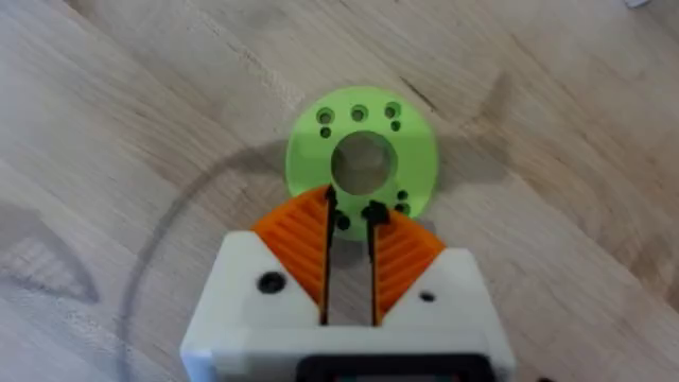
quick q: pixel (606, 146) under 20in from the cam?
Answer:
Yep
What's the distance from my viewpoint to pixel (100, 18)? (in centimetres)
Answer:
Roughly 21.9cm
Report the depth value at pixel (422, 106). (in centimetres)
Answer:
Roughly 23.8cm
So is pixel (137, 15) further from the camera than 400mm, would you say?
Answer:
Nope
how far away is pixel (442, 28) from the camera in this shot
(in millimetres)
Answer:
Roughly 238mm
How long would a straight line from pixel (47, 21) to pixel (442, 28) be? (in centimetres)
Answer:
Roughly 22.7cm
